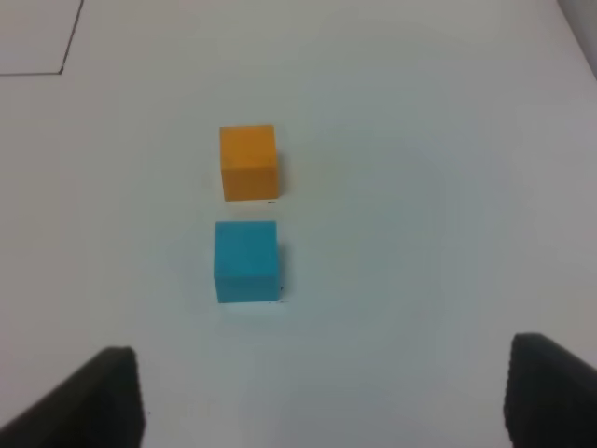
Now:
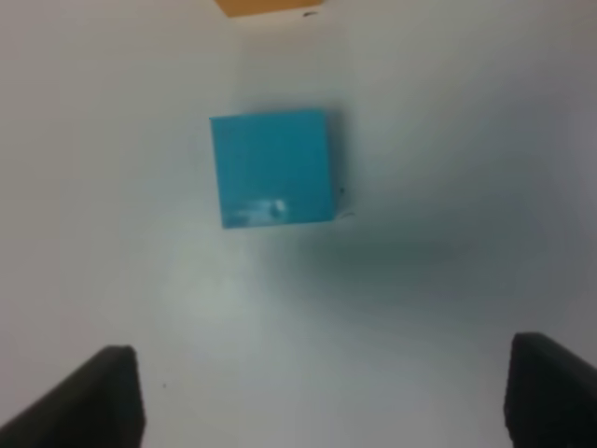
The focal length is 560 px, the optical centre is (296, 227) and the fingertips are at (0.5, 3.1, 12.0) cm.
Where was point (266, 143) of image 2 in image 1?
[244, 235]
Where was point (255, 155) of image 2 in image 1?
[238, 241]
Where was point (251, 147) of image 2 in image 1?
[236, 237]
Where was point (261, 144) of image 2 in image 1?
[242, 236]
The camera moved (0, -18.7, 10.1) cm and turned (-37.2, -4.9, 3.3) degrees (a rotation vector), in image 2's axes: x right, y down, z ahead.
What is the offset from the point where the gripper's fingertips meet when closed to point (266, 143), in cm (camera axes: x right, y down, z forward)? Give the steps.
In image 1: (244, 235)
Lens distortion: small
With the camera's turn undone = (244, 235) rotated by (37.2, 4.9, -3.3) degrees = (275, -182)
Parallax in y = -182 - 143 = -325 px
Pixels from centre = -182 - 227 = -409 px
Depth = (focal length × move down - pixels from centre × move ahead) / parallax = (560 × (-18.7) - (-409) × 10.1) / (-325) = (-10472 - (-4130.9)) / (-325) = -6341.1 / (-325) = 19.5 cm
Right of the camera = (x - centre x) × depth / focal length = (266 - 296) × 19.5 / 560 = -1.0 cm
Down from the camera = (y - centre y) × depth / focal length = (143 - 227) × 19.5 / 560 = -2.9 cm
Offset = (right, down, depth) - fingertips = (-1.0, -2.9, 19.5) - (0.5, 3.1, 12.0) = (-1.5, -6.0, 7.5) cm
Would closing now pinch that exact spot? no
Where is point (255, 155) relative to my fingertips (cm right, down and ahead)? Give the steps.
In image 1: (238, 241)
Lens distortion: small
With the camera's turn undone = (238, 241) rotated by (37.2, 4.9, -3.3) degrees = (269, -172)
Parallax in y = -172 - 155 = -327 px
Pixels from centre = -172 - 227 = -399 px
Depth = (focal length × move down - pixels from centre × move ahead) / parallax = (560 × (-18.7) - (-399) × 10.1) / (-327) = (-10472 - (-4029.9)) / (-327) = -6442.1 / (-327) = 19.7 cm
Right of the camera = (x - centre x) × depth / focal length = (255 - 296) × 19.7 / 560 = -1.4 cm
Down from the camera = (y - centre y) × depth / focal length = (155 - 227) × 19.7 / 560 = -2.5 cm
Offset = (right, down, depth) - fingertips = (-1.4, -2.5, 19.7) - (0.5, 3.1, 12.0) = (-1.9, -5.6, 7.7) cm
Would closing now pinch that exact spot? no
